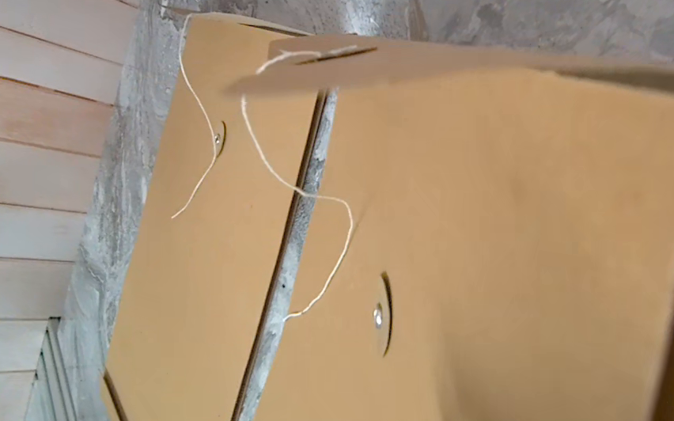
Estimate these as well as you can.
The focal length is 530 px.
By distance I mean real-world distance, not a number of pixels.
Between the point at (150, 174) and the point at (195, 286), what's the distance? They're about 6.7 in apart.
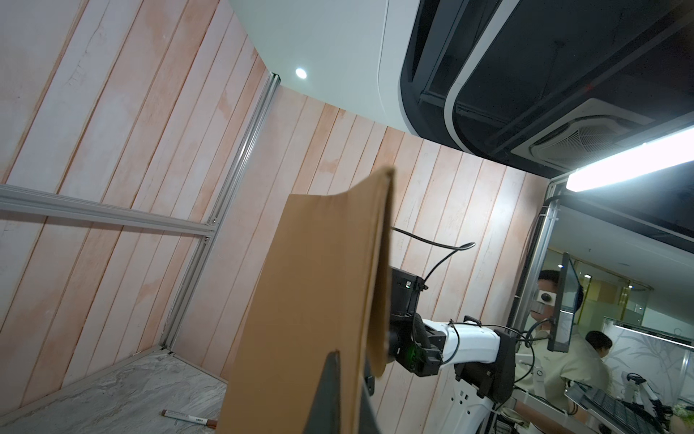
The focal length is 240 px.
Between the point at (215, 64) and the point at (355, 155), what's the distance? They're about 18.9 in apart.
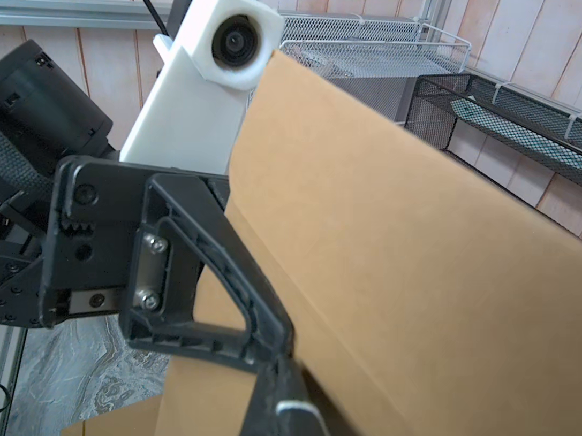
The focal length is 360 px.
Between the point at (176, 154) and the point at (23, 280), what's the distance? They're about 5.3 in apart.
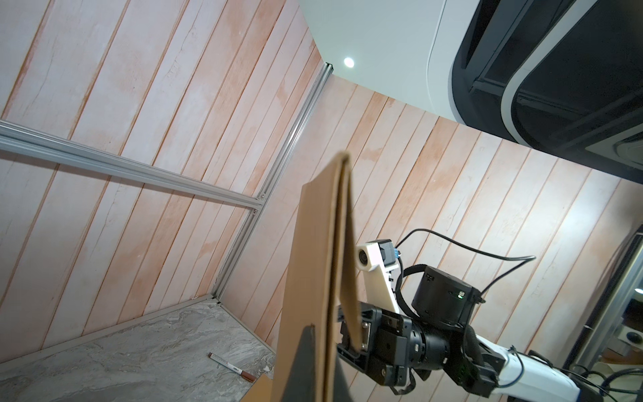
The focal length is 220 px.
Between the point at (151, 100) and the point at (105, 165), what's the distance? They're about 5.7 in apart.
